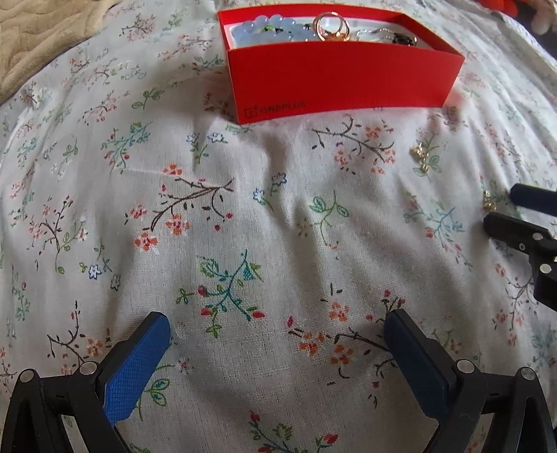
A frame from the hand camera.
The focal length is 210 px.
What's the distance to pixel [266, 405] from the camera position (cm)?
9.1
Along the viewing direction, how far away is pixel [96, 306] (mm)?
107
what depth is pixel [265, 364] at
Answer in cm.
10.0
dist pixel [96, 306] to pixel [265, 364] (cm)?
9.4
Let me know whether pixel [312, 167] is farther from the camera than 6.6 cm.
yes
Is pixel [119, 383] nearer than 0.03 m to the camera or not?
no
